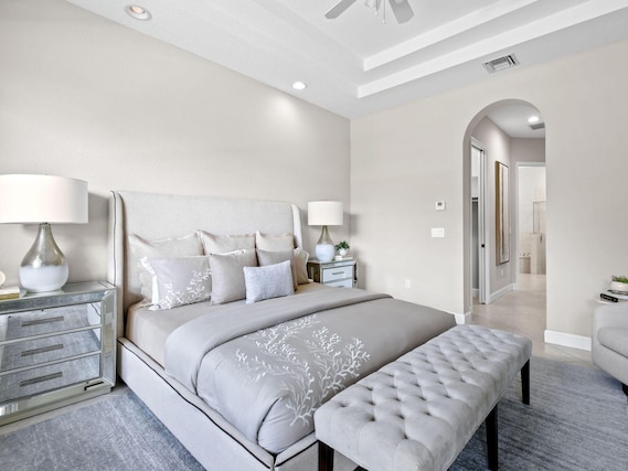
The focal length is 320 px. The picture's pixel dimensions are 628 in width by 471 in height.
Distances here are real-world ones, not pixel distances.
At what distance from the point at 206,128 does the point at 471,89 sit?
304cm

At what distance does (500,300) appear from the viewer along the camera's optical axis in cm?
524

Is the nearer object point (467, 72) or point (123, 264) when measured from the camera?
point (123, 264)

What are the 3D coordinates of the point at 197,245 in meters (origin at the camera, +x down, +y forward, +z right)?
(0.08, 2.71, -1.01)

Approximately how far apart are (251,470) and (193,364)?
53cm

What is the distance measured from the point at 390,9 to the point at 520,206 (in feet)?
25.1

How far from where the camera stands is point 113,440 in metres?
1.72

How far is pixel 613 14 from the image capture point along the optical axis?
2.53 m

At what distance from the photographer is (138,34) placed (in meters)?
2.71

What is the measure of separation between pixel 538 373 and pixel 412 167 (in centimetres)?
270

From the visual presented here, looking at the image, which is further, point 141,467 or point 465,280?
point 465,280

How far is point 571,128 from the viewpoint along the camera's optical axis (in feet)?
10.3

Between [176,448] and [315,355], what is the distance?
0.96 meters

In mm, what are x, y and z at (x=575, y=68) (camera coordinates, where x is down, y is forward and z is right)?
(-1614, 3098, 2531)

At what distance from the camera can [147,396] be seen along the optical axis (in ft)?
6.21

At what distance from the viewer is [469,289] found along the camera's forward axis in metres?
4.01

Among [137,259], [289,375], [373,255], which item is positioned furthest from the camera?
[373,255]

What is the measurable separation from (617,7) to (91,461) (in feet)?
15.0

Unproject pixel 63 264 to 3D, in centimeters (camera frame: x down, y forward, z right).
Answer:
(19, 208, -166)

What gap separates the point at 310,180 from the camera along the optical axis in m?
4.27

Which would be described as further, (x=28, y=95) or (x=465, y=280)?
(x=465, y=280)

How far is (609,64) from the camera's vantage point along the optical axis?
2936 millimetres

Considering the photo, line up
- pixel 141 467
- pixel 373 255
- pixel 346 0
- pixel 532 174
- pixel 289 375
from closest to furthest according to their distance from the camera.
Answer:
pixel 289 375, pixel 141 467, pixel 346 0, pixel 373 255, pixel 532 174
